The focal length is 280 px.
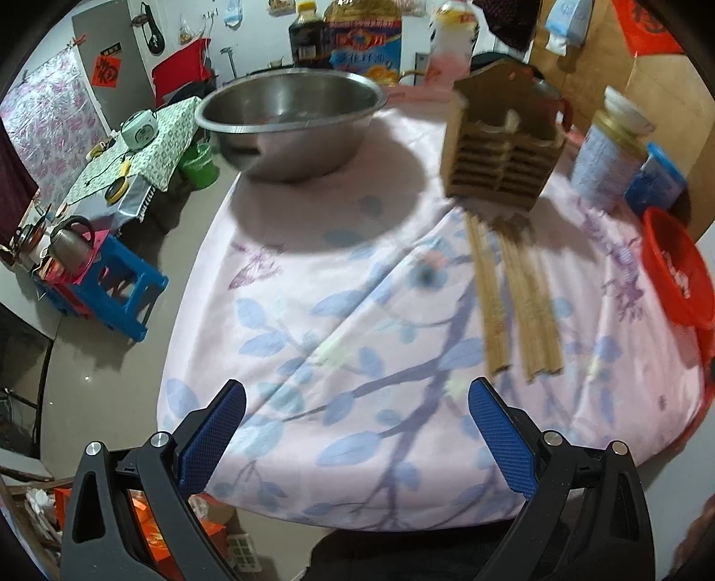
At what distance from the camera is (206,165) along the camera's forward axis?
140.2 centimetres

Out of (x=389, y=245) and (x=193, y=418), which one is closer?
(x=193, y=418)

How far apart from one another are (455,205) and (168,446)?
0.372 metres

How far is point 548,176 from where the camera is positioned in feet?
0.893

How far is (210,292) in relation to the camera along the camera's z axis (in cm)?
26.9

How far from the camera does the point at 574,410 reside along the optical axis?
0.206 meters

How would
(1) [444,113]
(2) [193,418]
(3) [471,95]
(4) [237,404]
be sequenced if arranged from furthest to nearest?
(1) [444,113] > (3) [471,95] > (4) [237,404] > (2) [193,418]

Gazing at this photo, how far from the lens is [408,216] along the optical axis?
1.056ft

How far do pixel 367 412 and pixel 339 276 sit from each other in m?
0.137

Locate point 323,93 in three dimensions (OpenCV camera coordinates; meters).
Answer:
(-0.063, -0.373, 0.379)

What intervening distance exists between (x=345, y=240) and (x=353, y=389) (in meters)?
0.164

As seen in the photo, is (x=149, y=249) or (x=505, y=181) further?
(x=149, y=249)

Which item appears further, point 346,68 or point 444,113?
point 444,113

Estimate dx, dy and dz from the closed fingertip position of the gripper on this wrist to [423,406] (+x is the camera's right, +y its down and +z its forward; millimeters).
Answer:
(56, 53, 90)

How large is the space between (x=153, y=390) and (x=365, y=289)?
1.217 metres

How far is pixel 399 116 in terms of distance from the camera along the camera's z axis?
45.9 centimetres

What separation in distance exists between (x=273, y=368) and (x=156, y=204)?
67.06 inches

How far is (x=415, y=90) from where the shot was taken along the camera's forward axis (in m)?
0.475

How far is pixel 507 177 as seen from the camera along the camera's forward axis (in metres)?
0.291

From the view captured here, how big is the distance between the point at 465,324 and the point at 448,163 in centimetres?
20.7

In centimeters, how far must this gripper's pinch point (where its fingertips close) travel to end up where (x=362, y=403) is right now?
10.5

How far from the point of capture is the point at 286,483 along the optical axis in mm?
184

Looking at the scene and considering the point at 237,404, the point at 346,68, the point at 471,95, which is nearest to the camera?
the point at 237,404

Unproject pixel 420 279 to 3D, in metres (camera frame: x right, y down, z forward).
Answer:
(0.063, -0.026, 0.280)

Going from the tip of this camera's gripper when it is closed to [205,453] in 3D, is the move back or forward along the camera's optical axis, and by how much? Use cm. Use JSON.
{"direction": "back", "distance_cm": 5.9}

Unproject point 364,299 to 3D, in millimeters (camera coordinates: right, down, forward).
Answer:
(5, -5, 269)

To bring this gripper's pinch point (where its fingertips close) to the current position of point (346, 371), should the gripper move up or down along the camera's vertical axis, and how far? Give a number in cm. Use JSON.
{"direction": "down", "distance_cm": 2.4}
